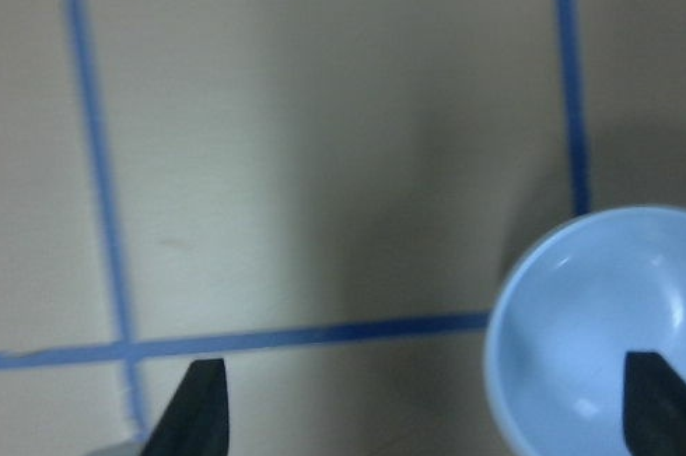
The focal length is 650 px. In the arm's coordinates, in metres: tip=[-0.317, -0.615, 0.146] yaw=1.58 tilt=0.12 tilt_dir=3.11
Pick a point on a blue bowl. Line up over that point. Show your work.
Blue bowl: at (664, 280)
Spot straight below the gripper: (397, 255)
Gap right in the image ≈ 0.130 m
Gap up in the image ≈ -0.014 m
Image right, in the arm's axes = (cos(yaw), sin(yaw)) = (cos(1.58), sin(1.58)) = (-0.009, 1.000)
Image up, in the arm's axes = (-sin(yaw), cos(yaw)) = (-1.000, -0.009)
Move = gap right × image right + gap up × image up = 0.130 × (-0.009, 1.000) + (-0.014) × (-1.000, -0.009) = (0.013, 0.130) m
Goal = tip + move = (-0.317, -0.615) + (0.013, 0.130) = (-0.304, -0.485) m
Distance to move = √(0.013² + 0.130²) = 0.131 m
Lined up already (within 0.02 m)? 0.131 ≥ 0.02, so no
